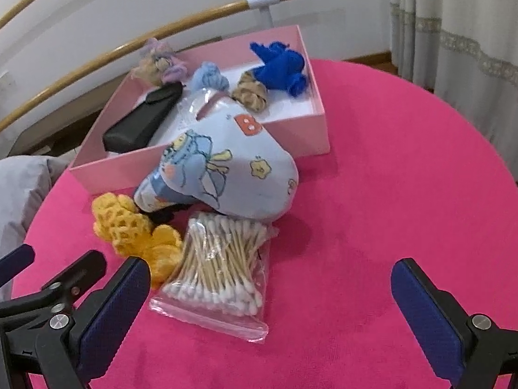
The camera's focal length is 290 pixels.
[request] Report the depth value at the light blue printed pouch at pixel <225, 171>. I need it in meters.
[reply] It's about 0.185 meters away.
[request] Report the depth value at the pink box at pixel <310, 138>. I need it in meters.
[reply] It's about 0.248 meters away.
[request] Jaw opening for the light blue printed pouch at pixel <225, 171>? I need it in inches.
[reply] Somewhere near 3.7 inches.
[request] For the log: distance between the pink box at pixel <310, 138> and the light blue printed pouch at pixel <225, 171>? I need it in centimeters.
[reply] It's about 9.5 centimeters.
